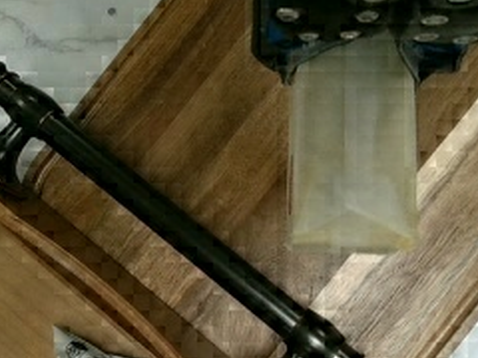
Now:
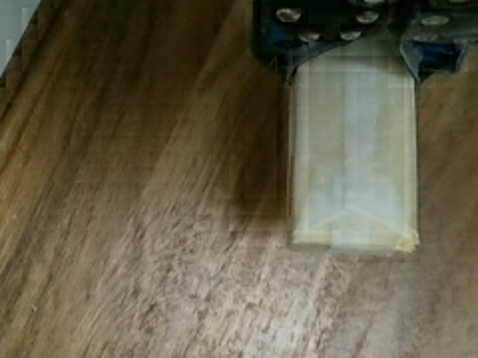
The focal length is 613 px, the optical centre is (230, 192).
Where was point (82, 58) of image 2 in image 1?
out of view
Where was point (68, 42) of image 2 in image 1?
out of view
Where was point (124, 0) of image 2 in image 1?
out of view
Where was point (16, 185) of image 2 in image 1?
out of view
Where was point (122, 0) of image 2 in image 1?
out of view
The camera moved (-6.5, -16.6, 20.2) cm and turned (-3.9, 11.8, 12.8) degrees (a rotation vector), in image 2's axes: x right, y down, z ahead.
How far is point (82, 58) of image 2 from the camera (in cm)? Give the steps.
In image 1: out of view, so can't triangulate
Estimated depth: about 24.0 cm
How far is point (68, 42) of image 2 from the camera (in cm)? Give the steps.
In image 1: out of view, so can't triangulate
Estimated depth: about 24.1 cm
